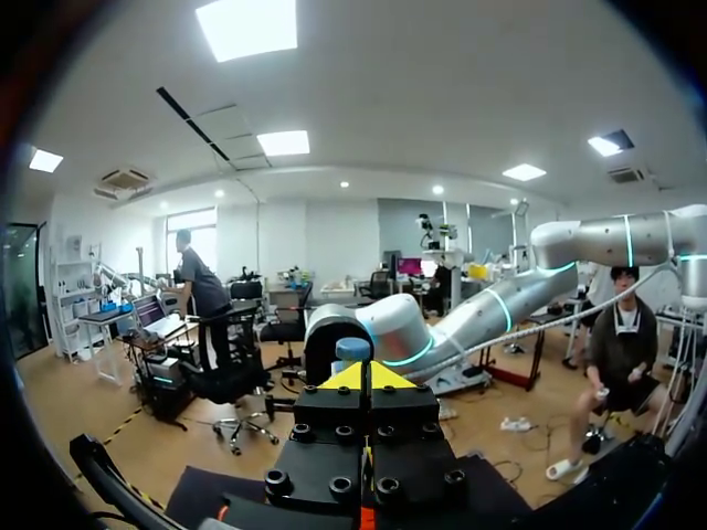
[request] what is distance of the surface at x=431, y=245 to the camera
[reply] The surface at x=431, y=245 is at a depth of 2042 mm.
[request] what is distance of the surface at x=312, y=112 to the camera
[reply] The surface at x=312, y=112 is at a depth of 1827 mm.
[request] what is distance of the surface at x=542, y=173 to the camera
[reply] The surface at x=542, y=173 is at a depth of 2843 mm.
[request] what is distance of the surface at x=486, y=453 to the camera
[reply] The surface at x=486, y=453 is at a depth of 1016 mm.
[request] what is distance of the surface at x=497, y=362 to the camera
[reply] The surface at x=497, y=362 is at a depth of 2296 mm.
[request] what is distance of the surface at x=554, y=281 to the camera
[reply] The surface at x=554, y=281 is at a depth of 368 mm.
